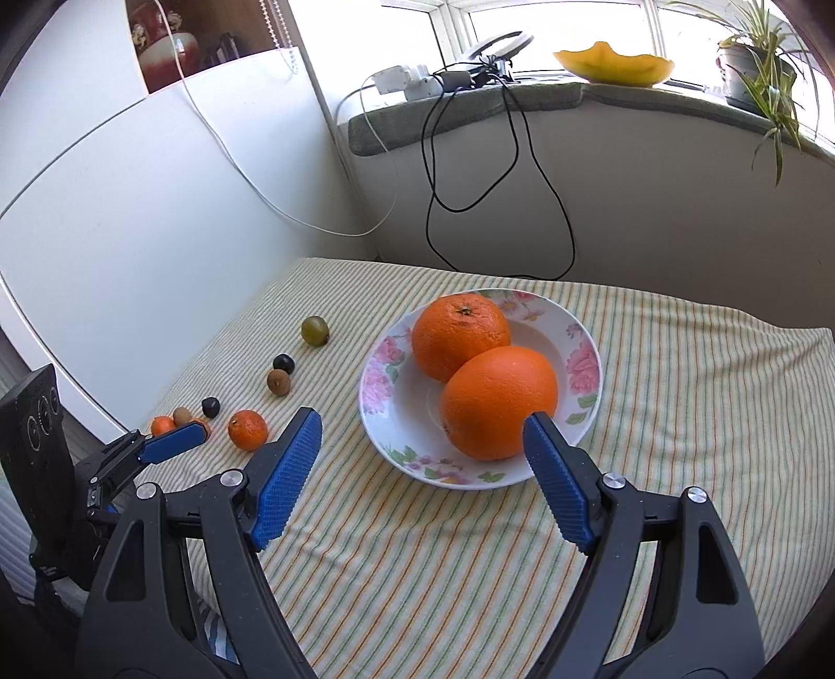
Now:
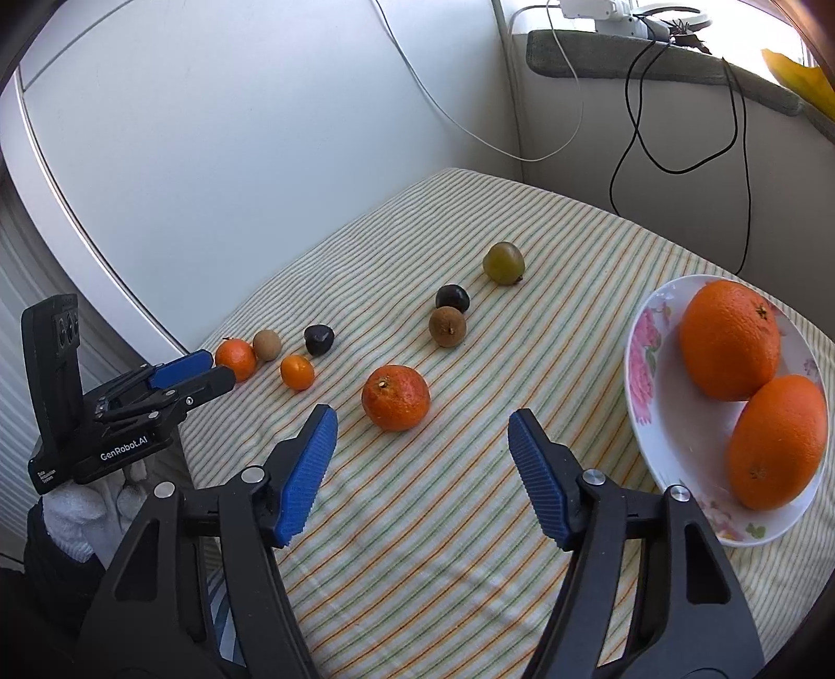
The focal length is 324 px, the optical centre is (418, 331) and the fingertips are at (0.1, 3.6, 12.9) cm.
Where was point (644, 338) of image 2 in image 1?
[385, 358]
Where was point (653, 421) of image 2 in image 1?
[386, 411]
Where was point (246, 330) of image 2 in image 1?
[169, 409]
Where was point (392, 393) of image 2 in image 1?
[238, 425]
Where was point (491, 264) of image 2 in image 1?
[305, 334]
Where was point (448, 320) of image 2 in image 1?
[274, 378]
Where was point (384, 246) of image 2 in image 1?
[250, 334]
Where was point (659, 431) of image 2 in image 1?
[392, 417]
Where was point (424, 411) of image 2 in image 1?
[263, 435]
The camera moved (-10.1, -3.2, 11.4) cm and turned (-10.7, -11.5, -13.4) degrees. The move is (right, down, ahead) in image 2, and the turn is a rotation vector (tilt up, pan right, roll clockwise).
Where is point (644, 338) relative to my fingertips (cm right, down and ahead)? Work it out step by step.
Same point in image 1: (385, 358)
Lens distortion: too large to triangulate
Depth by eye ≈ 15.0 cm
Right of the camera ≈ 12.7 cm
Down from the camera ≈ 0.4 cm
Offset = (right, down, depth) − fingertips = (12.7, 0.4, 15.0) − (0.1, 3.6, 12.9) = (12.6, -3.2, 2.1) cm
Between the fingers? no
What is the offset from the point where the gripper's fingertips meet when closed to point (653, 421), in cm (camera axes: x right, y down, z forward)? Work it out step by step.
Same point in image 1: (386, 411)
Lens distortion: too large to triangulate
Depth by eye ≈ 12.4 cm
Right of the camera ≈ 11.6 cm
Down from the camera ≈ 4.5 cm
Offset = (right, down, depth) − fingertips = (11.6, 4.5, 12.4) − (0.1, 3.6, 12.9) = (11.5, 0.9, -0.5) cm
Between the fingers? no
